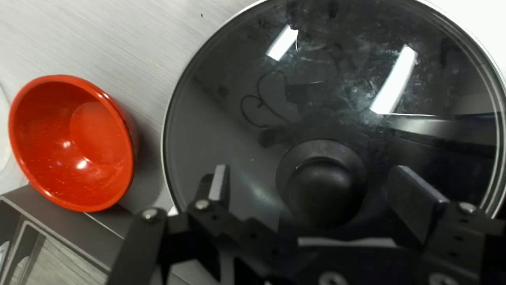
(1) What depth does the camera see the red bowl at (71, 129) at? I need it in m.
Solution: 0.383 m.
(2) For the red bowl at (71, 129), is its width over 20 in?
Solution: No
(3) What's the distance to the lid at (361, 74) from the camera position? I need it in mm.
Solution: Close to 179 mm.
